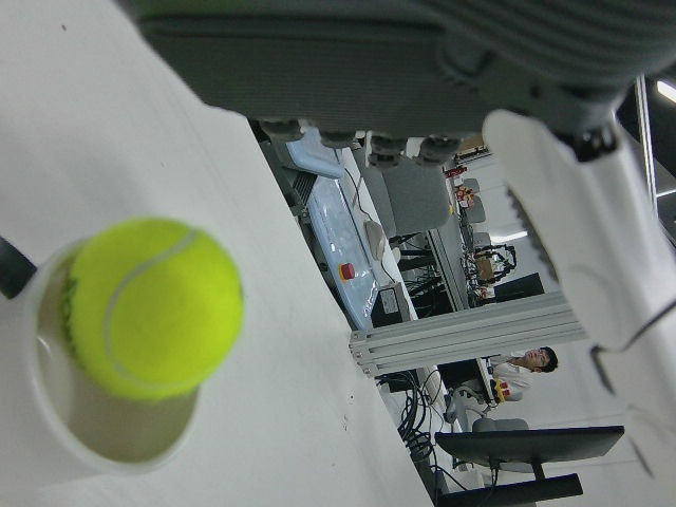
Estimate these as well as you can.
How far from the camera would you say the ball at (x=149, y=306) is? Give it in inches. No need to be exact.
It's about 6 in away.
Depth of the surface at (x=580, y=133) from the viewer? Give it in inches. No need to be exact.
It's about 3 in away.
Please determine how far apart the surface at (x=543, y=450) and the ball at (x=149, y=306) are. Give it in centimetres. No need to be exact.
Roughly 97 cm in a straight line.
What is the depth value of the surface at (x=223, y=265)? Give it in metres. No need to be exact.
Approximately 0.18 m.
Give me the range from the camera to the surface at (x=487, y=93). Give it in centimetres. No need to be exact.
8 cm.
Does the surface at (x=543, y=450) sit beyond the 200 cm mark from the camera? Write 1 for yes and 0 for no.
0
